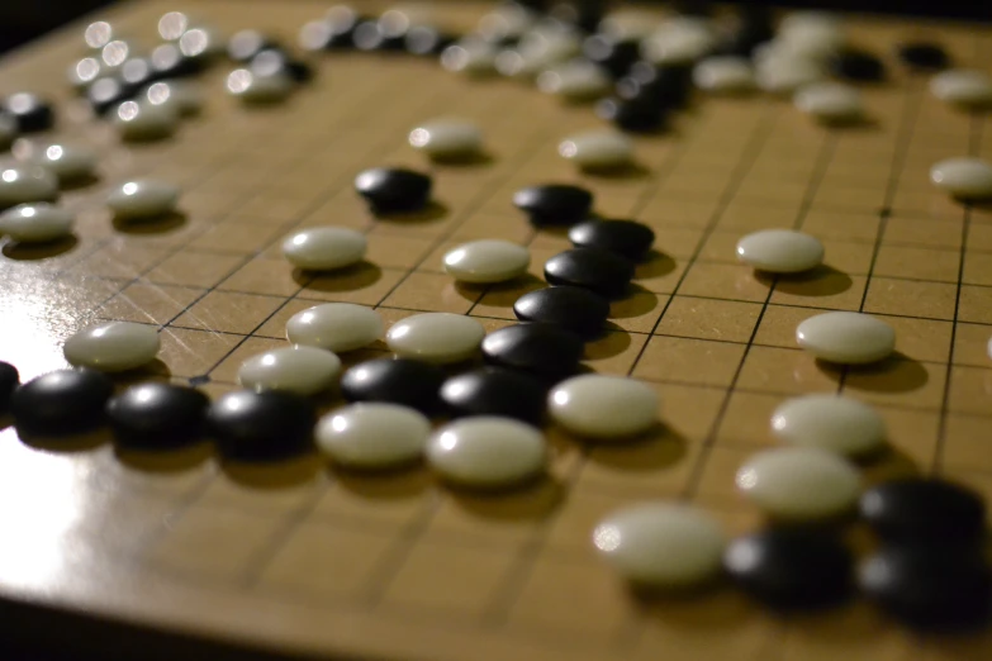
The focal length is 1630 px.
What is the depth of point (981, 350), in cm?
35.1
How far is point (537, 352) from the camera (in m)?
0.34
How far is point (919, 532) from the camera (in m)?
0.28
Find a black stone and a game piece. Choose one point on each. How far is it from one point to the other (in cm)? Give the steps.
Black stone: pixel (791, 569), depth ≈ 27.2 cm
Game piece: pixel (661, 545), depth ≈ 27.8 cm
Difference in the image plane ≈ 2.1 cm
Depth difference = 27.8 - 27.2 = 0.6 cm
Straight-line distance = √(difference in the image plane² + depth difference²) = √(2.1² + 0.6²) = 2.2 cm
